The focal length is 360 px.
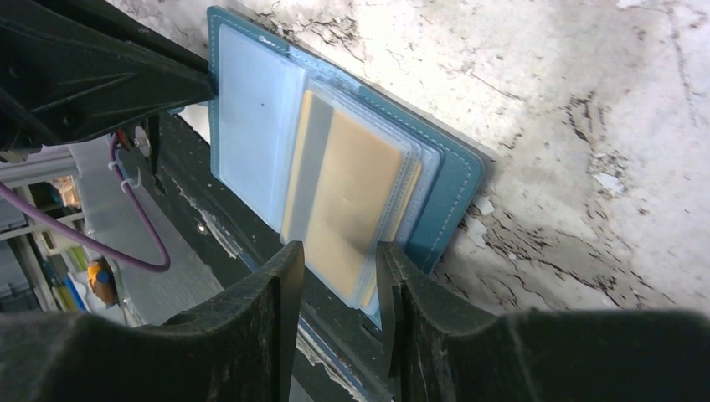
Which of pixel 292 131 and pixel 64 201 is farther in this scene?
pixel 64 201

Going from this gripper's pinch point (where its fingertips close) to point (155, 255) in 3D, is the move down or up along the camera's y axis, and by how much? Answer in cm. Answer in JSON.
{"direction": "down", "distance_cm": 4.7}

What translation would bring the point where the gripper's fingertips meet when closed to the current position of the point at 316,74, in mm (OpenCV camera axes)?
(-10, -73, 3)

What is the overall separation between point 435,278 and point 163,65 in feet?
0.536

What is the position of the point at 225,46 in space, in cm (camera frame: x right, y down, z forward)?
(-6.8, -8.0, 18.5)

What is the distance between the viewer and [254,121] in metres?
0.190

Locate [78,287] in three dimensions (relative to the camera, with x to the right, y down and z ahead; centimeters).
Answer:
(-146.8, 44.2, 188.3)

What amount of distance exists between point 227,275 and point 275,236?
9.5 centimetres

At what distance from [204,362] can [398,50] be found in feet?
0.377

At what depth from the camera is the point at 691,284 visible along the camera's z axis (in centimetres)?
9.2

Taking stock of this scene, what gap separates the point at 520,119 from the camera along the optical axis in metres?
0.108

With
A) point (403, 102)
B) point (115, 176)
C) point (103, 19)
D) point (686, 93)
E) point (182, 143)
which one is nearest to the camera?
point (686, 93)

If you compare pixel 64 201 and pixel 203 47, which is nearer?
pixel 203 47

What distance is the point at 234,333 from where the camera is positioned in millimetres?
64

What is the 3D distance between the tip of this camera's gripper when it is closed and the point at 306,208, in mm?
40

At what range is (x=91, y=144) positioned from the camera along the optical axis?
0.498 m

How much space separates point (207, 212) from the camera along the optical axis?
28.9cm

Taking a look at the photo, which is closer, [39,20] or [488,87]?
[488,87]

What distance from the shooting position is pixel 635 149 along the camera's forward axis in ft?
0.299

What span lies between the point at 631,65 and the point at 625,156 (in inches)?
0.87

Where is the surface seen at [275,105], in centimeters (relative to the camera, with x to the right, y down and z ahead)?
(-3.9, -4.7, 17.4)

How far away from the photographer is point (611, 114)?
0.092m

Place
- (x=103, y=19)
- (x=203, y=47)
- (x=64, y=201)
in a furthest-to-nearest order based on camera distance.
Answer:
(x=64, y=201), (x=203, y=47), (x=103, y=19)

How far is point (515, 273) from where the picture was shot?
0.125 metres

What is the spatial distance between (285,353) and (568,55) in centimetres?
11.4

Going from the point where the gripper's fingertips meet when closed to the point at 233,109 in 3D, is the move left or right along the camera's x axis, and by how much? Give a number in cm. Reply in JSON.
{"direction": "left", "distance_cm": 6.1}

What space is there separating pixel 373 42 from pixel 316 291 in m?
0.144
